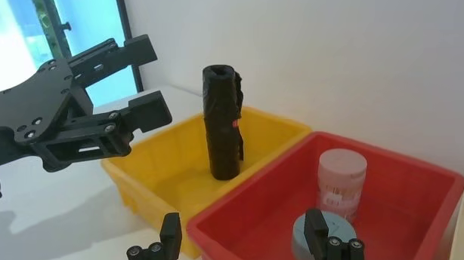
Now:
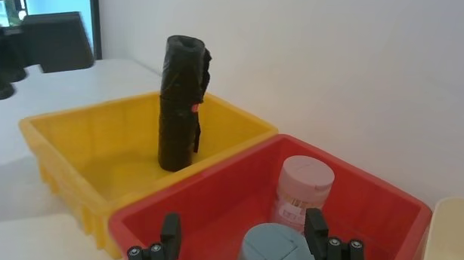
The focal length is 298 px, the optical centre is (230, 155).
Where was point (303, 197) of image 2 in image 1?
[341, 185]
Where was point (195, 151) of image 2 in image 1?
[241, 159]
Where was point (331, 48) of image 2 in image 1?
[348, 45]
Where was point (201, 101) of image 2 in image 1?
[239, 116]
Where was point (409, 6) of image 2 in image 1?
out of view
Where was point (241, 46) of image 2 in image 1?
[265, 57]
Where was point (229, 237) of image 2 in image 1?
[283, 229]
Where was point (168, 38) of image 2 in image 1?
[203, 70]
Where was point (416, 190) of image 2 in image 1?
[455, 161]
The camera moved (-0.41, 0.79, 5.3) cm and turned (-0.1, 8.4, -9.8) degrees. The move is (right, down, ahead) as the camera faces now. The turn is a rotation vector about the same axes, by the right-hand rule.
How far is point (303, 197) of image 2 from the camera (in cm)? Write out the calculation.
Same point in image 1: (341, 185)
Lens distortion: small
With the camera's turn undone = (341, 185) rotated by (0.1, -8.4, 9.8) degrees = (287, 197)
Parallax in x = 287 - 303 = -16 px
Pixels from centre = 287 - 230 = 57 px
Depth = (focal length · move right - pixels from centre · move ahead) / parallax = (298 · (-0.41) - 57 · 5.3) / (-16) = (-122.18 - 302.1) / (-16) = -424.28 / (-16) = 26.5 cm
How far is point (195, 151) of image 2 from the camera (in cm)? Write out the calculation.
Same point in image 1: (241, 159)
Lens distortion: small
With the camera's turn undone = (241, 159) rotated by (0.1, -8.4, 9.8) degrees = (197, 157)
Parallax in y = 157 - 151 = 6 px, too small to triangulate
Estimated depth ≈ 42.6 cm
